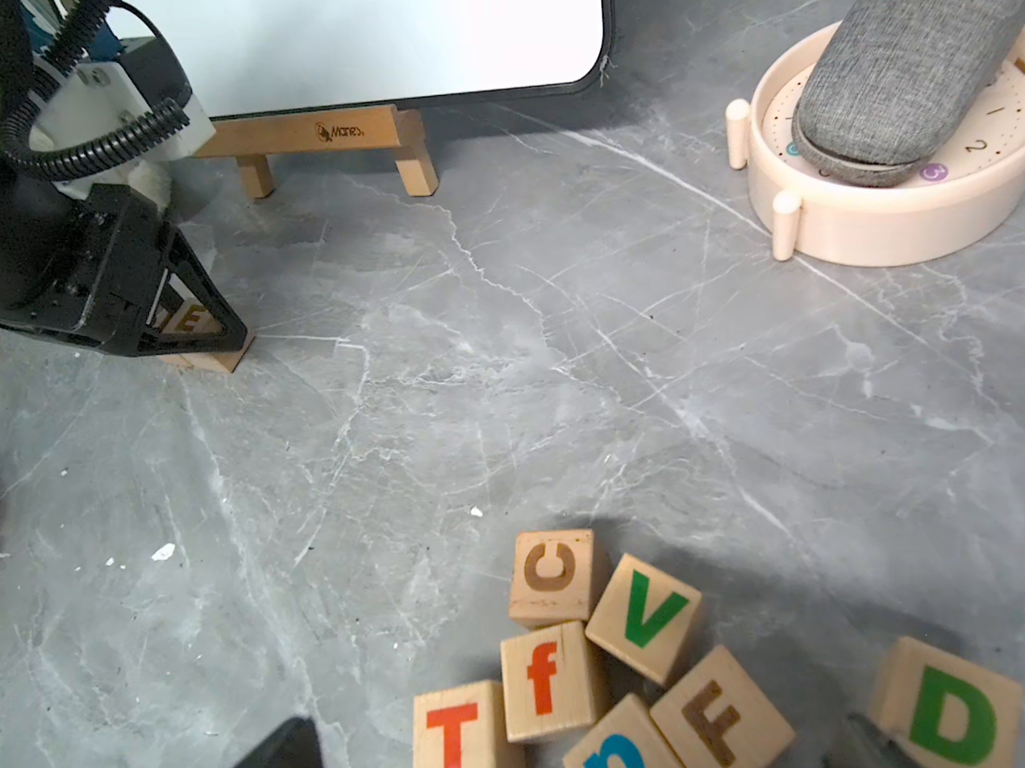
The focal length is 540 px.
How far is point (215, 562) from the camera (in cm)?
27.5
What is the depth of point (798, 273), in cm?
25.8
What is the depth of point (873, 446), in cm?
21.2
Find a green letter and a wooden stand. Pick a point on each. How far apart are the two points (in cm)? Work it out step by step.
Green letter: at (939, 682), depth ≈ 15.0 cm
Wooden stand: at (359, 129), depth ≈ 32.8 cm
Gap in the image plane ≈ 32.8 cm
Depth gap = 32.8 - 15.0 = 17.8 cm
Straight-line distance = √(gap in the image plane² + depth gap²) = √(32.8² + 17.8²) = 37.3 cm
